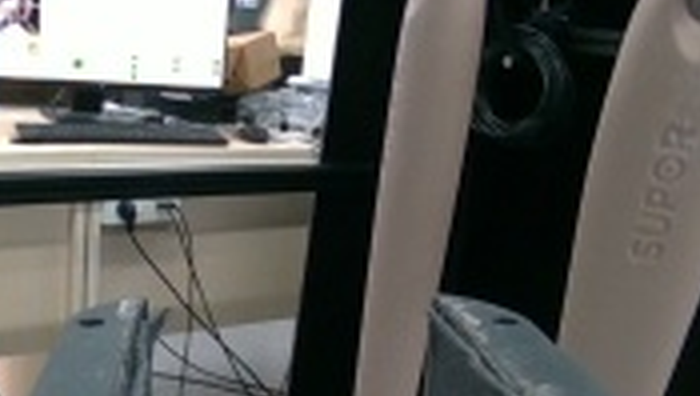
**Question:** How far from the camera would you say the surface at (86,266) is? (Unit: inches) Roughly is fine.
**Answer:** roughly 69 in

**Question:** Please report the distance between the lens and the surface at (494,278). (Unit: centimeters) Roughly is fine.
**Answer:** roughly 160 cm

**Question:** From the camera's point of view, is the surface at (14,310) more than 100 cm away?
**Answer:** yes

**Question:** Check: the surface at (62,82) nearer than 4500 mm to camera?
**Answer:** yes

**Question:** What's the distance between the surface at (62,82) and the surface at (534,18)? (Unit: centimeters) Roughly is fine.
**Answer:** roughly 109 cm

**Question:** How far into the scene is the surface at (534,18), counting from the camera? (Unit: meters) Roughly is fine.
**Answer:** roughly 1.46 m

